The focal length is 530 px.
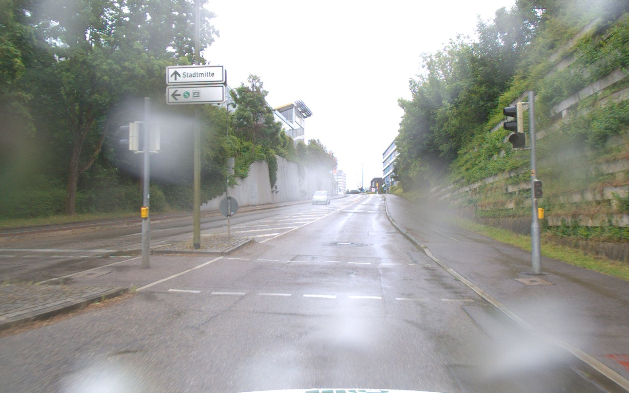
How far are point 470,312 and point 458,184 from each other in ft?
83.9

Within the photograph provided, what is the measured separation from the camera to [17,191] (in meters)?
26.6

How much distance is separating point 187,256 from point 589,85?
11.9 meters

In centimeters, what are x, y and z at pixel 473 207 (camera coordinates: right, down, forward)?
(758, 65, 2606)

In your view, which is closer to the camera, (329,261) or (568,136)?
(329,261)

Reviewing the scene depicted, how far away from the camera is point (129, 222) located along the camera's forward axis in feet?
77.6

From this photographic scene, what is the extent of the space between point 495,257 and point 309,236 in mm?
7821

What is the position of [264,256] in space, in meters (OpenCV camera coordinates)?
(-1.35, 1.46, 12.82)

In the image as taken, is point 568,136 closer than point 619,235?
No

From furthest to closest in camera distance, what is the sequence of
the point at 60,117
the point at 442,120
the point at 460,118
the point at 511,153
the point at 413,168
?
the point at 413,168, the point at 442,120, the point at 460,118, the point at 60,117, the point at 511,153

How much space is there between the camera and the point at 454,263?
1160 centimetres

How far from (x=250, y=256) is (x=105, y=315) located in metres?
6.14

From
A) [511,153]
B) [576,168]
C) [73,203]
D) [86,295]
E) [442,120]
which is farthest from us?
[442,120]

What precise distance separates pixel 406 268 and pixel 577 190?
226 inches

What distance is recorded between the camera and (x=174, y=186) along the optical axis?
3695cm

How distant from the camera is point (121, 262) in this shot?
11.3 meters

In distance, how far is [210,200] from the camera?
131ft

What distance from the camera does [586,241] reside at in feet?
41.3

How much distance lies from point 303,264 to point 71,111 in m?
19.7

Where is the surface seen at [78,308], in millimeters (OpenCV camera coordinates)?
(-2996, 1358, 6573)

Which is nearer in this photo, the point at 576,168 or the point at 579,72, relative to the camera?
the point at 576,168

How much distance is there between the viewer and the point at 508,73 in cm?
2905

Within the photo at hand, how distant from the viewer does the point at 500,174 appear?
2157cm
